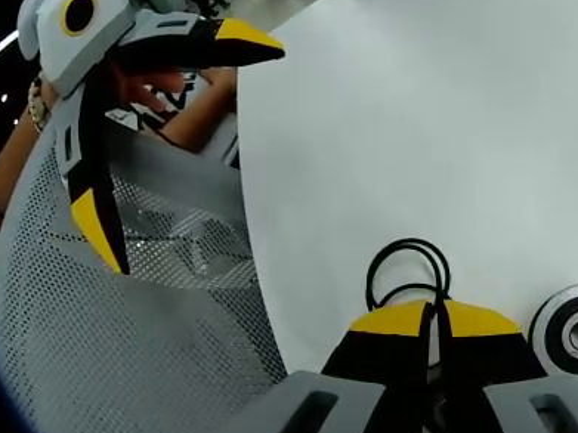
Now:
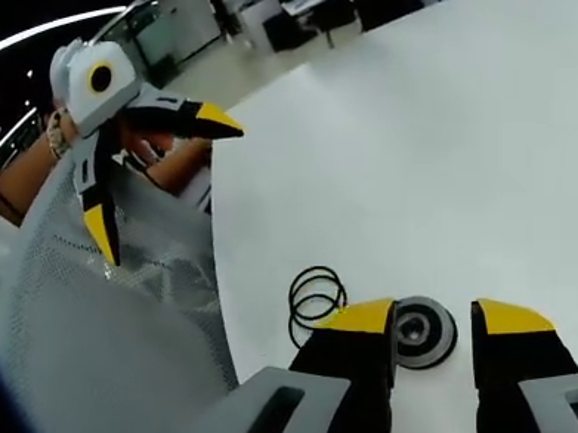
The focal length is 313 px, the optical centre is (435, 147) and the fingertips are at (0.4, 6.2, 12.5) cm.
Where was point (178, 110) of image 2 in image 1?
[188, 33]
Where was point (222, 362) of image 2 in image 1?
[261, 345]
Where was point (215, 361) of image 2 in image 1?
[252, 345]
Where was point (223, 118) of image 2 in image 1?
[256, 36]
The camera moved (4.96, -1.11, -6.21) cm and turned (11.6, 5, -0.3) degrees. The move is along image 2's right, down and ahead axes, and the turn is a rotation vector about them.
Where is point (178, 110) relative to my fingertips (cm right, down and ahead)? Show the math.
In image 1: (188, 33)
Lens distortion: too large to triangulate
Depth ≈ 20.2 cm
Right of the camera ≈ -22.2 cm
Down from the camera ≈ -3.3 cm
Offset = (right, down, depth) - fingertips = (-22.2, -3.3, 20.2) - (0.4, 6.2, 12.5) = (-22.6, -9.5, 7.7) cm
Between the fingers? no
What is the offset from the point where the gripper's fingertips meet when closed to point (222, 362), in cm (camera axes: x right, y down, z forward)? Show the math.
In image 1: (261, 345)
Lens distortion: too large to triangulate
Depth ≈ 15.4 cm
Right of the camera ≈ -16.2 cm
Down from the camera ≈ 16.4 cm
Offset = (right, down, depth) - fingertips = (-16.2, 16.4, 15.4) - (0.4, 6.2, 12.5) = (-16.6, 10.2, 2.9) cm
Between the fingers? no
